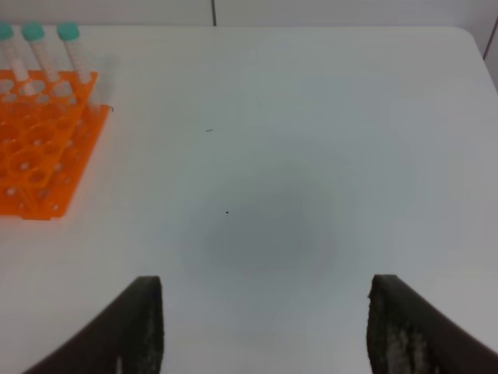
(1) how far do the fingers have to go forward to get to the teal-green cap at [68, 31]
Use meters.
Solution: Looks like 0.403 meters.
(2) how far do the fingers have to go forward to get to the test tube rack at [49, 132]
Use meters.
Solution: Looks like 0.352 meters.
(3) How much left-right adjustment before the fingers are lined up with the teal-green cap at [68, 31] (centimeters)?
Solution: 17.1 centimeters left or so.
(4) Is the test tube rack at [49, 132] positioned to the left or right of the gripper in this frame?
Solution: That's left.
